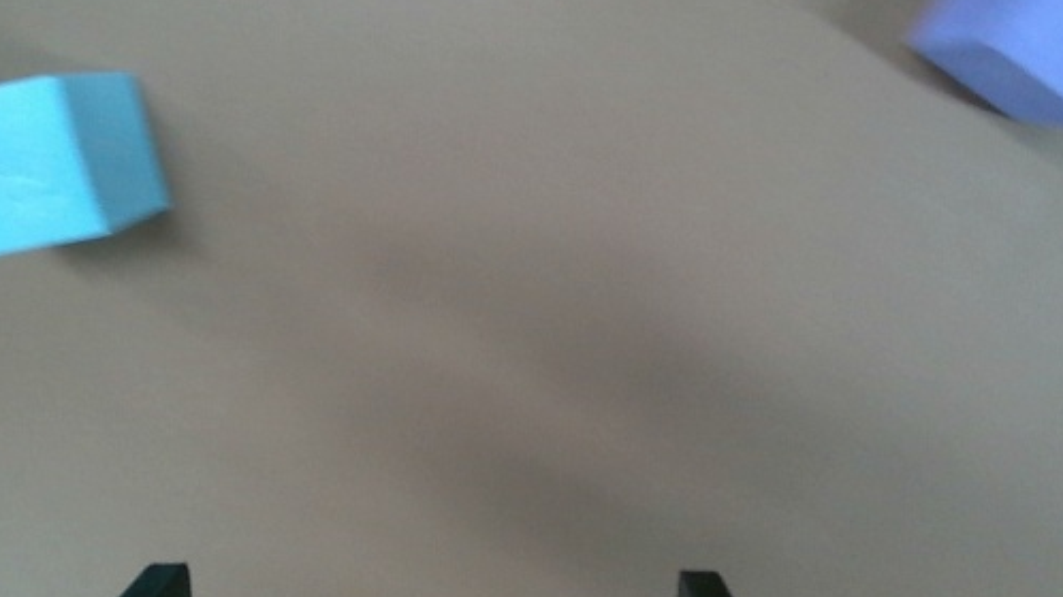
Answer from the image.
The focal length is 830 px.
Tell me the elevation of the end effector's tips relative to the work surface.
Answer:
The drop is 0.221 meters.
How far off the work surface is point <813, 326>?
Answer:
Its height is 0.000 meters.
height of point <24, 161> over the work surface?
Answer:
It's 0.058 meters up.
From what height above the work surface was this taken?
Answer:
It's 0.363 meters up.
